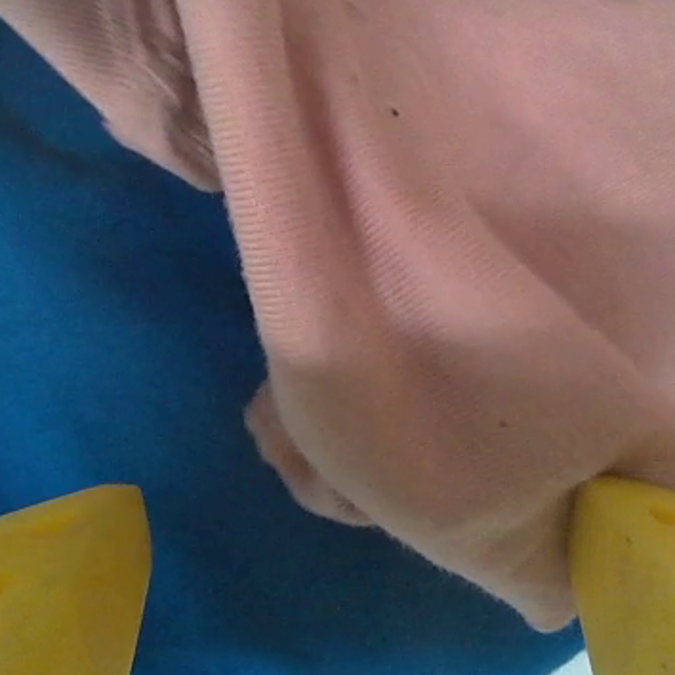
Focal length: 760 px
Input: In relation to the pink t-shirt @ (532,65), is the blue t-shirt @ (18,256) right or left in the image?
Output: left
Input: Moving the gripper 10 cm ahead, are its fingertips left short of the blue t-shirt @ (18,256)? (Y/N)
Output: N
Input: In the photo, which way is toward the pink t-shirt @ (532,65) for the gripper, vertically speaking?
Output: up
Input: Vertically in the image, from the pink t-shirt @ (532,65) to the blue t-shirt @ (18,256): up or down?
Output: down
